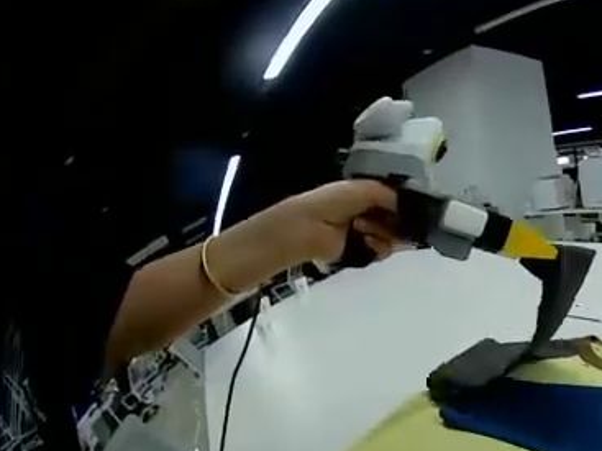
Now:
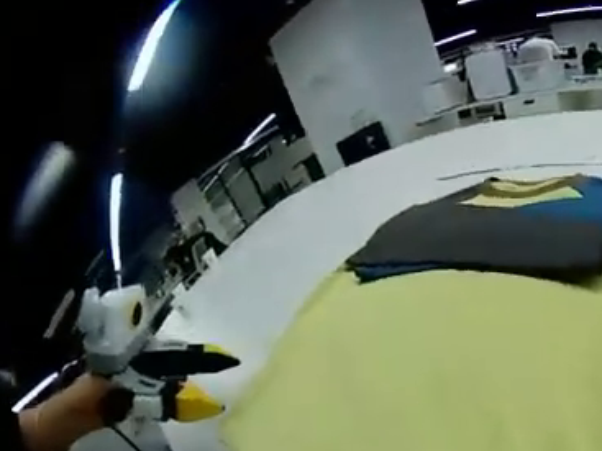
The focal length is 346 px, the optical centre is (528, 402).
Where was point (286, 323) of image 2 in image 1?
[360, 430]
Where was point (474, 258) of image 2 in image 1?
[562, 449]
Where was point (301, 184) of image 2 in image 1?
[403, 239]
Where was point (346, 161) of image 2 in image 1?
hidden
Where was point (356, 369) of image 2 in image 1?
out of view
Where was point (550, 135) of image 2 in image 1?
out of view
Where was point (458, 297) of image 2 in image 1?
out of view
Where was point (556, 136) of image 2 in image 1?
out of view
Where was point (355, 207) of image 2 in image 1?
[451, 310]
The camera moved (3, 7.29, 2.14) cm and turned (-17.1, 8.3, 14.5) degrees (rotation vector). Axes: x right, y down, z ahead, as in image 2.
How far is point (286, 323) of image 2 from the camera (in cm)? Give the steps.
In image 1: (360, 430)
Lens distortion: too large to triangulate
Estimated depth ≈ 31.7 cm
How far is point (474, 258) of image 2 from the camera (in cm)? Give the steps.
In image 1: (562, 449)
Lens distortion: too large to triangulate
Estimated depth ≈ 27.4 cm
